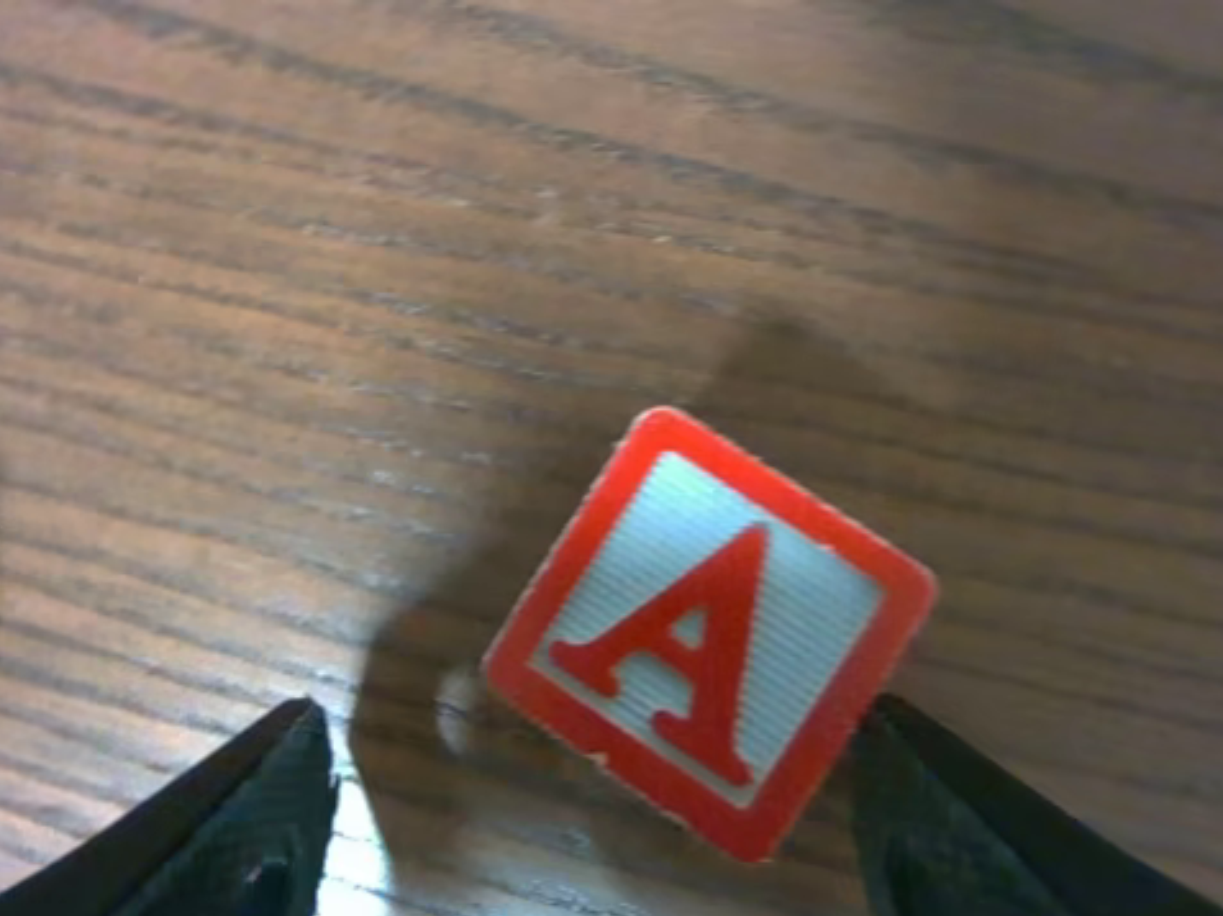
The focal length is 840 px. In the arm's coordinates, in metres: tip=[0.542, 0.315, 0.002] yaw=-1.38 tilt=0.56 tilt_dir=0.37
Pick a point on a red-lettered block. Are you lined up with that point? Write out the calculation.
Red-lettered block: pixel (719, 617)
Spot straight below the gripper: (587, 749)
Error right in the image ≈ 0.015 m
Error up in the image ≈ 0.018 m
Image right, in the arm's axes = (cos(yaw), sin(yaw)) = (cos(-1.38), sin(-1.38)) = (0.190, -0.982)
Image up, in the arm's axes = (-sin(yaw), cos(yaw)) = (0.982, 0.190)
Move = error right · image right + error up · image up = 0.015 · (0.190, -0.982) + 0.018 · (0.982, 0.190) = (0.021, -0.011) m
Target = tip + move = (0.542, 0.315) + (0.021, -0.011) = (0.563, 0.304) m
Distance to move = √(0.021² + (-0.011)²) = 0.024 m
Lined up (within 0.02 m)? 0.024 ≥ 0.02, so no
